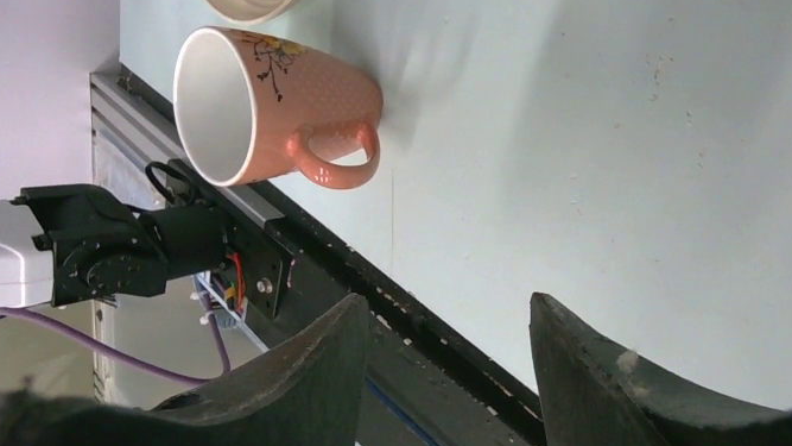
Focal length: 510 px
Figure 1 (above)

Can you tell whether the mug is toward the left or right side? left
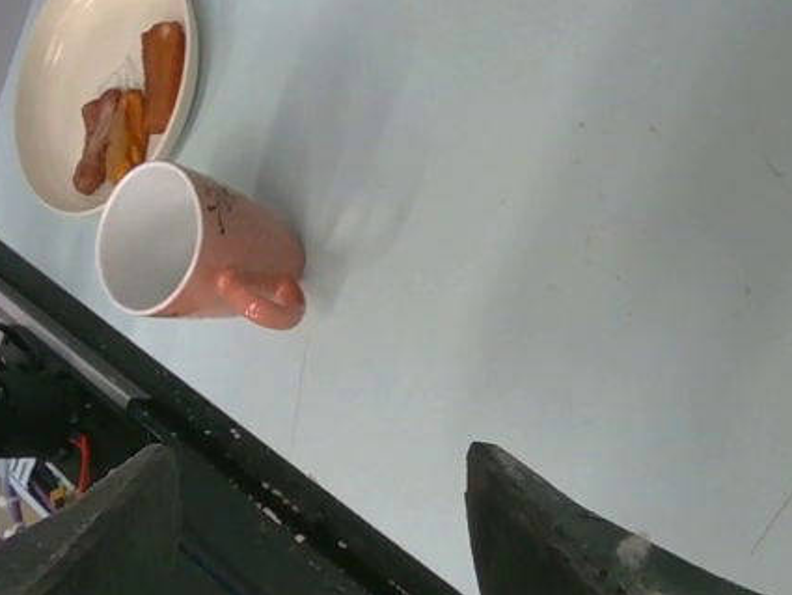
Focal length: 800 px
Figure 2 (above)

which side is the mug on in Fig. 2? left
